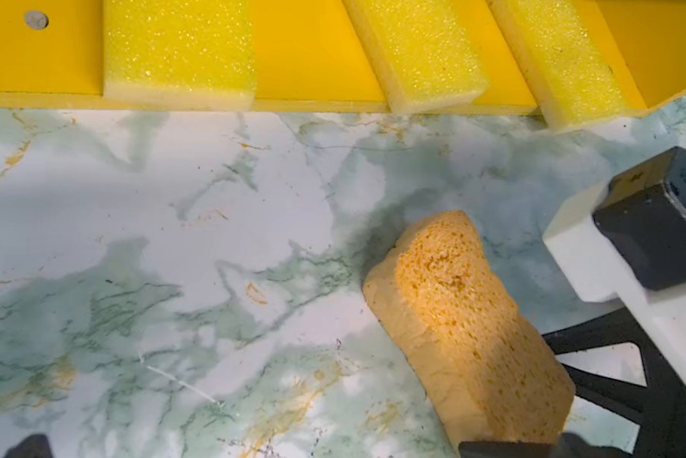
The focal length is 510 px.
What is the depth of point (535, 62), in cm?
36.5
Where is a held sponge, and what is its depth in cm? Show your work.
Position in the image: (459, 321)
Edge pixels: (416, 376), (520, 311)
Apparent size = √((520 - 416)² + (376 - 311)²) = 123 px
Real size ≈ 6.1 cm
Distance from the camera = focal length · real size / apparent size = 510 · 6.1 / 123 = 25.3 cm
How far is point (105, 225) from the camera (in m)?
0.222
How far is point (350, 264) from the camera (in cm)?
26.7
